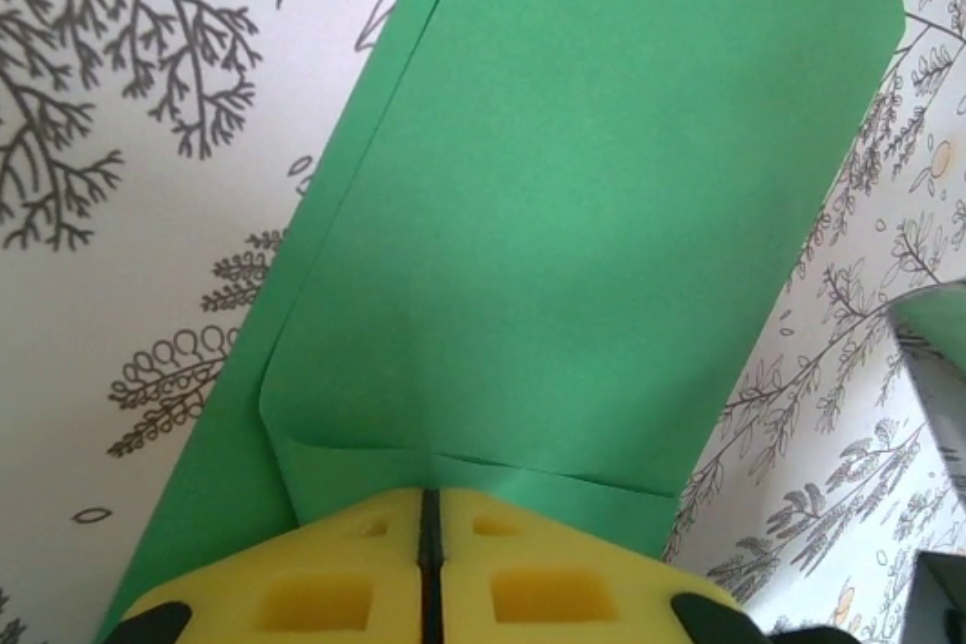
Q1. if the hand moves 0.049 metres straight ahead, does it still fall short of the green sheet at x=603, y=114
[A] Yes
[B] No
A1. [B]

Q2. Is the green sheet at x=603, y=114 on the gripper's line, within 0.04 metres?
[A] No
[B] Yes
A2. [A]

